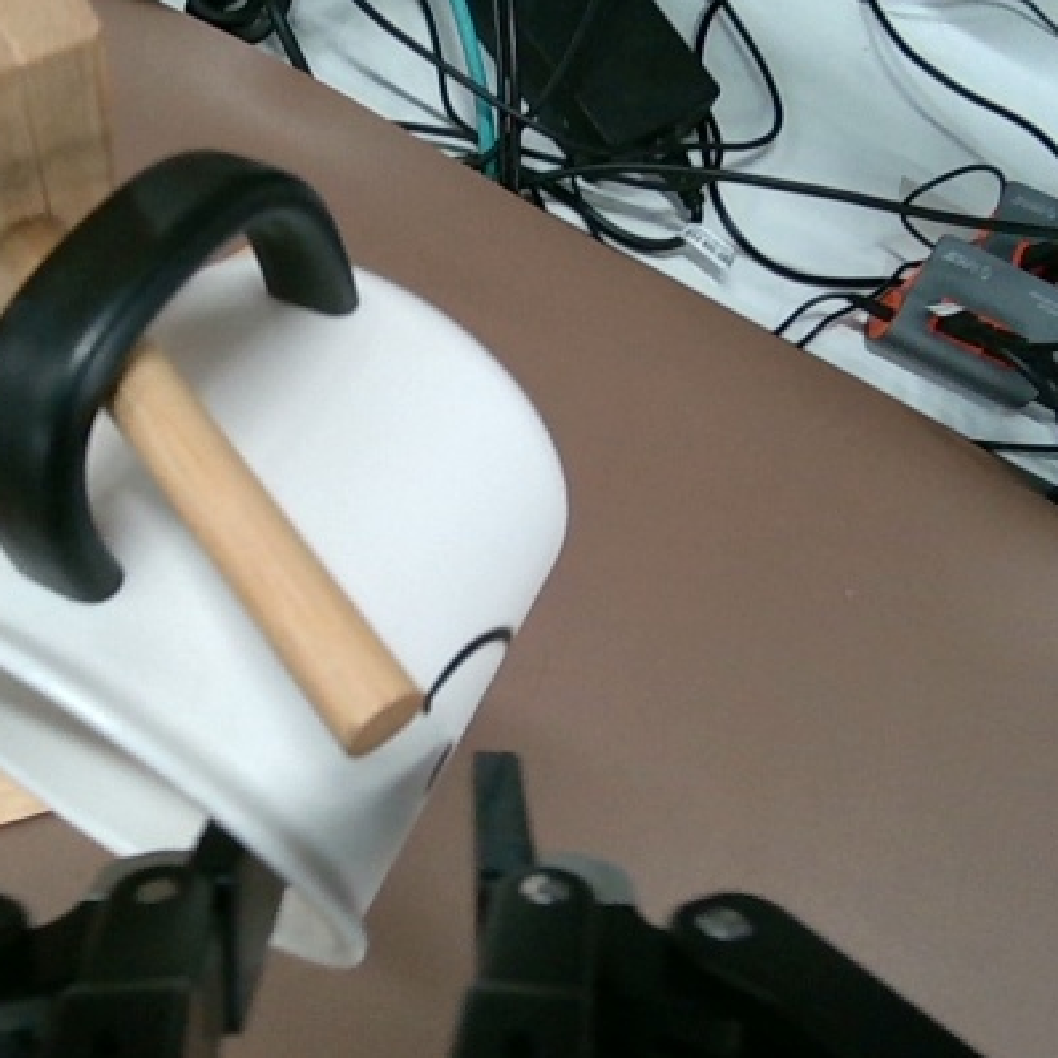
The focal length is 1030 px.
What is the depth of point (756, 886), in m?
0.45
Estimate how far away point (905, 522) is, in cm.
52.4
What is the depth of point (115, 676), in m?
0.12
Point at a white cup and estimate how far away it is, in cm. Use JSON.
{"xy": [142, 711], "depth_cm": 11.5}
